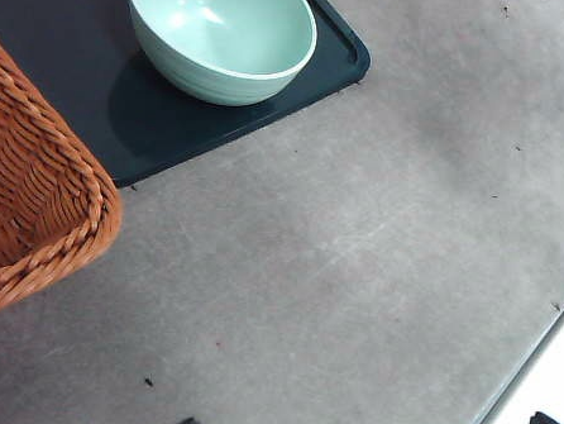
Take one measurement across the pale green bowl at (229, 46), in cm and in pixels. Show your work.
Actual size: about 10.9 cm
Edges: (142, 47), (314, 47)
Size in pixels = 314 - 142 = 172 px
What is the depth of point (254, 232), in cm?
37.5
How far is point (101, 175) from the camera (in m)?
0.275
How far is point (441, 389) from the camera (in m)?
0.387
